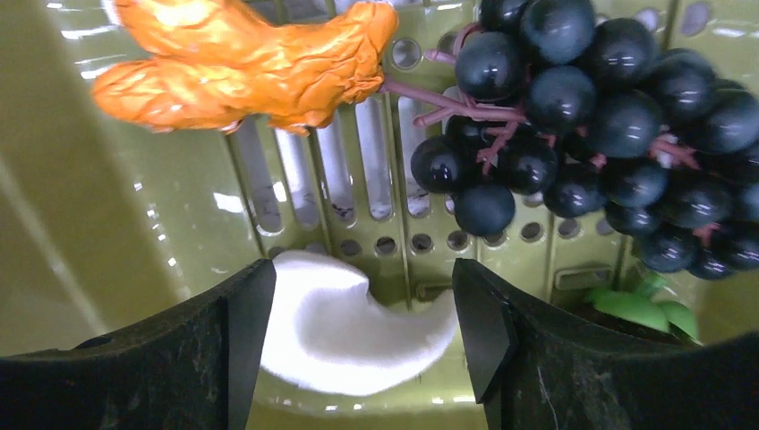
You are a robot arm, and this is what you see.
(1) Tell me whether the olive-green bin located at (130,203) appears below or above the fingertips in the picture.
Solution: above
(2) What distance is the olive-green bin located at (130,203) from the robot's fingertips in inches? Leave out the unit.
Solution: 3.9
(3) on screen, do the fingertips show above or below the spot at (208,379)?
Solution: above
